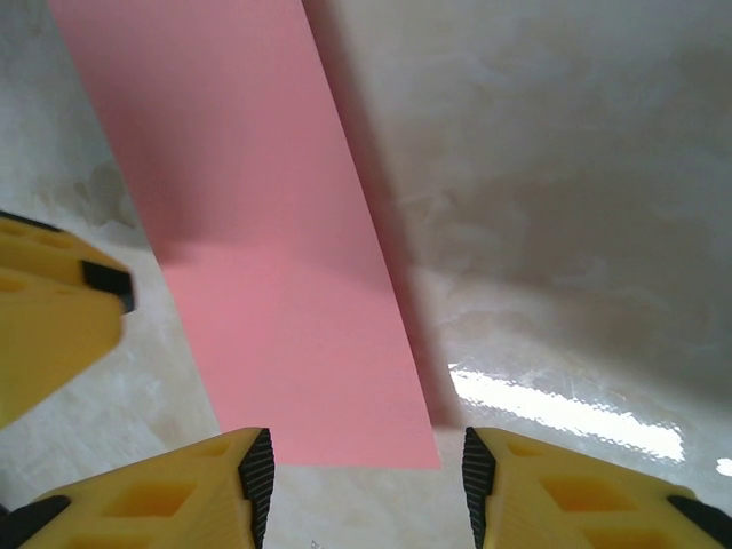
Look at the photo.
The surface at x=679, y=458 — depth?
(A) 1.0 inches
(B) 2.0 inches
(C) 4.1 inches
C
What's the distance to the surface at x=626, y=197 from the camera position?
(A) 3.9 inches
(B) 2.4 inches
A
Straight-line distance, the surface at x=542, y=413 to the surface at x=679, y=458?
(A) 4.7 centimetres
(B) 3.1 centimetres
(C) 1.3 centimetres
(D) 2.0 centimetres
B
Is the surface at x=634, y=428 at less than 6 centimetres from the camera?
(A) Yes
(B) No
B
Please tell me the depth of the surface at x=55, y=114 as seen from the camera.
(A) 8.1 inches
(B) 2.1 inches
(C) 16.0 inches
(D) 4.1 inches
A
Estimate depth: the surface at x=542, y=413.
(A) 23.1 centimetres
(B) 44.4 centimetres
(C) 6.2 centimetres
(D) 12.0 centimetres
D
